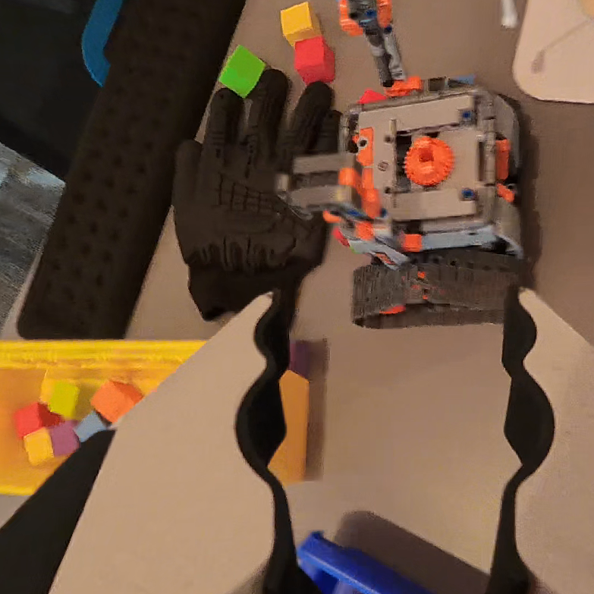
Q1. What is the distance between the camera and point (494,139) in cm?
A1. 34.6 centimetres

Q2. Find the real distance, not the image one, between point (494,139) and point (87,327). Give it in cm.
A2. 38.4 centimetres

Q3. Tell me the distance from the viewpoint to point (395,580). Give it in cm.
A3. 37.3 centimetres

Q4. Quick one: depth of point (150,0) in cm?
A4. 62.1 centimetres

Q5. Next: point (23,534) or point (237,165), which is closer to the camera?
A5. point (23,534)

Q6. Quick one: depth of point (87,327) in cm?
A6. 56.9 centimetres

